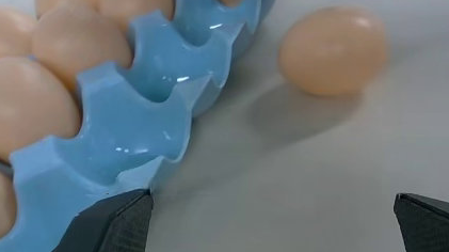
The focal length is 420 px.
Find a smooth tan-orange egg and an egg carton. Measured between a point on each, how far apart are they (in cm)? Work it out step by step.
Smooth tan-orange egg: pixel (334, 51), depth ~ 17.9 cm
Egg carton: pixel (140, 108), depth ~ 17.9 cm
Offset across the image ~ 8.6 cm
Depth offset = 17.9 - 17.9 = 0.0 cm
Distance = sqrt(offset across the image**2 + depth offset**2) = sqrt(8.6**2 + 0.0**2) = 8.6 cm
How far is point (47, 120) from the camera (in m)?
0.163
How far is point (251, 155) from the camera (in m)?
0.188
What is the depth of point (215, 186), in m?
0.178
